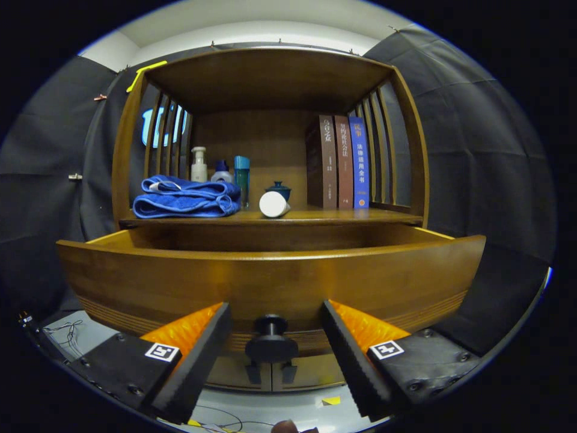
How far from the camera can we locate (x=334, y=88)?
0.402 metres

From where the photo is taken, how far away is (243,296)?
0.429 feet

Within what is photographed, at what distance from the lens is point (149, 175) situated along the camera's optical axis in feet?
1.114

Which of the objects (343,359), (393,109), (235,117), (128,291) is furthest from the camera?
(393,109)

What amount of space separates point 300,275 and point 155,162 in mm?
451

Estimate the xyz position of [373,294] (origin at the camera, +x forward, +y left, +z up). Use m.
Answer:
(0.142, -0.072, -0.073)

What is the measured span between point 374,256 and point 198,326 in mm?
134

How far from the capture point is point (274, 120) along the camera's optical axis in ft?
1.871

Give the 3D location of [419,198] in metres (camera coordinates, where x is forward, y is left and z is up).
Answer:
(0.290, -0.231, 0.039)

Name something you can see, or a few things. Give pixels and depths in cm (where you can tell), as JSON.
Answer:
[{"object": "countertop", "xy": [318, 217], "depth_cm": 29.0}, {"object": "black knob", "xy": [270, 342]}]

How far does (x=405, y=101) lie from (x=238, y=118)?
0.500 metres

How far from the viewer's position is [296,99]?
48.9 centimetres

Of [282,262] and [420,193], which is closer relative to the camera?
[282,262]

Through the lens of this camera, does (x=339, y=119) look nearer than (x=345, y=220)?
No

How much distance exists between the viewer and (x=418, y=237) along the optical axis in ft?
0.856

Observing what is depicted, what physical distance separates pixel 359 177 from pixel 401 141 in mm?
661

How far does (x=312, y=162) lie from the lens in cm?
53.0

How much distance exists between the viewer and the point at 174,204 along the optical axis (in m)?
0.269
